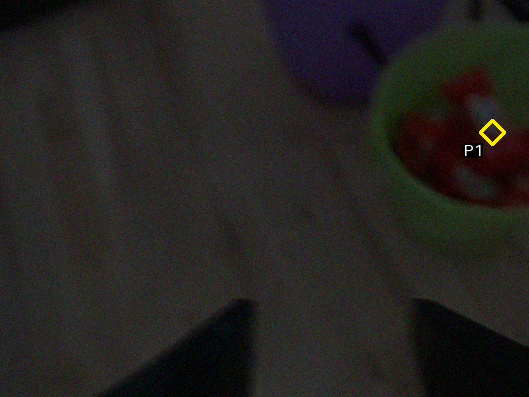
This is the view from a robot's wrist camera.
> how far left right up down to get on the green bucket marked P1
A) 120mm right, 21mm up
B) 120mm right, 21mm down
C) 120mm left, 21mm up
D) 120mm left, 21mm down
A)
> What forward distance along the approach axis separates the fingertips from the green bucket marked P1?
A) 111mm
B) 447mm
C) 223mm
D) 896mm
C)
